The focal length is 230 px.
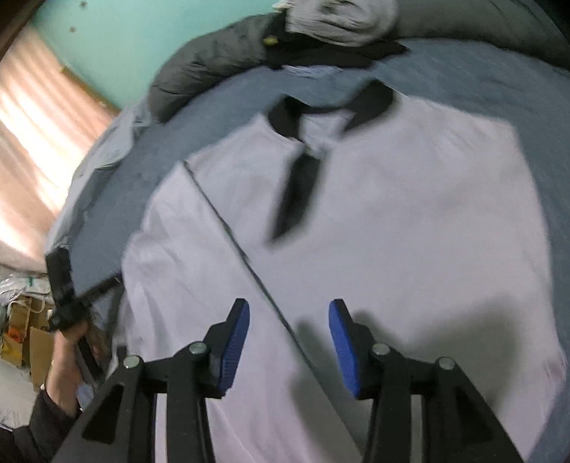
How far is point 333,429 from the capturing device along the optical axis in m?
0.097

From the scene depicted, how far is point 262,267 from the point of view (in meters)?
0.183

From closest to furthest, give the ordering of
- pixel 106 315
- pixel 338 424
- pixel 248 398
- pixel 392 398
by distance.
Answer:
pixel 392 398, pixel 338 424, pixel 248 398, pixel 106 315

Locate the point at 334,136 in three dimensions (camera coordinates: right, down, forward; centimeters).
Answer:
(5.6, -11.1, 24.4)

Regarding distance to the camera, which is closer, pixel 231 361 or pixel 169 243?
pixel 231 361

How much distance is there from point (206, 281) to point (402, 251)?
16.9 cm

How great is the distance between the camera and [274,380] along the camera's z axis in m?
0.131

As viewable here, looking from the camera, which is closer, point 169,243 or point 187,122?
point 169,243

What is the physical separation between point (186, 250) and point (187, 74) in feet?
2.540

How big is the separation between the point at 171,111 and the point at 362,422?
3.409 feet

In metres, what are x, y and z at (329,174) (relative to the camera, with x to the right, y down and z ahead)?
(0.042, -0.054, 0.209)

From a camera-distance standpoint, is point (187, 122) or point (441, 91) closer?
point (441, 91)

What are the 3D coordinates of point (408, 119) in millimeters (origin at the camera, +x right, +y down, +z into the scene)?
(133, -125, 199)

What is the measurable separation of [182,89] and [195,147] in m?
0.475

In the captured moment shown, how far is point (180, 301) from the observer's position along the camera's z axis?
20.5 cm

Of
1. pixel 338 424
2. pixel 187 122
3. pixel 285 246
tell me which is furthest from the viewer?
pixel 187 122

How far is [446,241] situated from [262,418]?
175mm

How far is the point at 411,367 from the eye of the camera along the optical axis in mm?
63

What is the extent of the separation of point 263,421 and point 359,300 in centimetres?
10.9

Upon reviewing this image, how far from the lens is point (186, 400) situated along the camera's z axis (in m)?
0.047

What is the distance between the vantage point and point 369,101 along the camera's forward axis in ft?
0.740

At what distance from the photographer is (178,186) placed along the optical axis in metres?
0.299

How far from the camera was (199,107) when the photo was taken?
65.0cm
